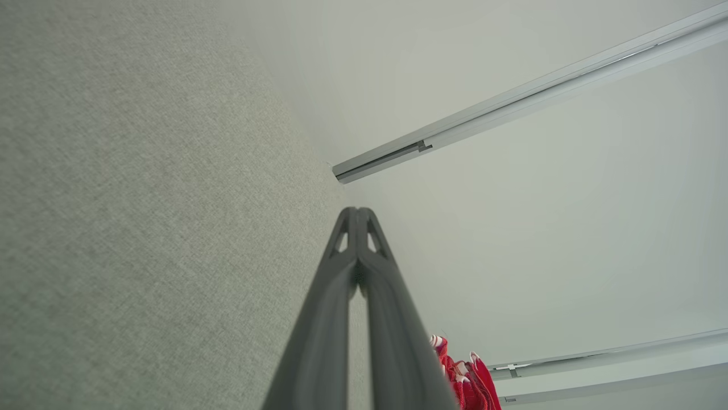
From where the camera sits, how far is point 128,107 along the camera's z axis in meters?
0.181

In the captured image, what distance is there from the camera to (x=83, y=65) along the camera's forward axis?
6.42 inches

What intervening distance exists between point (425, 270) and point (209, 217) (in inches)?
32.79

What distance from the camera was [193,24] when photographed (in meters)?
0.275

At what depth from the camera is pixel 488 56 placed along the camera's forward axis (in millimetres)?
588

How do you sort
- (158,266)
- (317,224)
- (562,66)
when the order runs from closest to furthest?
(158,266) → (317,224) → (562,66)

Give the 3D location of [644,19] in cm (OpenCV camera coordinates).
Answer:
(55.7, -34.9, 51.0)

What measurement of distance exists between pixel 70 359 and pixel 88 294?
0.095 ft

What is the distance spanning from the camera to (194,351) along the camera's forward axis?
16.5 cm

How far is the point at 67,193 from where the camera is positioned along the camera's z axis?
136 millimetres

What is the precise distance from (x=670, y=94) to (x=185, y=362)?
0.938 metres

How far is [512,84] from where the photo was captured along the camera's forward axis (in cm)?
61.0

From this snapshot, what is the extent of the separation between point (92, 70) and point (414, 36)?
0.569m

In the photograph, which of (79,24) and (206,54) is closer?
(79,24)

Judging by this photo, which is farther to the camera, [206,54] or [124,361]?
[206,54]

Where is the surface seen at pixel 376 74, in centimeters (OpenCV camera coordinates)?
(3.1, -27.9, 63.8)

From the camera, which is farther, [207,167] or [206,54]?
[206,54]

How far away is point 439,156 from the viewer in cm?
72.3

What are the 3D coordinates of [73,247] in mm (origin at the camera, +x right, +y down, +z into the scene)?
(-144, 26, 131)

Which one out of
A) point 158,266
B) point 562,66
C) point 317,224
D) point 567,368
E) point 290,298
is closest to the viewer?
point 158,266

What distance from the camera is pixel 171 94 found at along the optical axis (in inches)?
8.47

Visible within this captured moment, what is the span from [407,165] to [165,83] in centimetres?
60.3

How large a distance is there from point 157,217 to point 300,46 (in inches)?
22.72
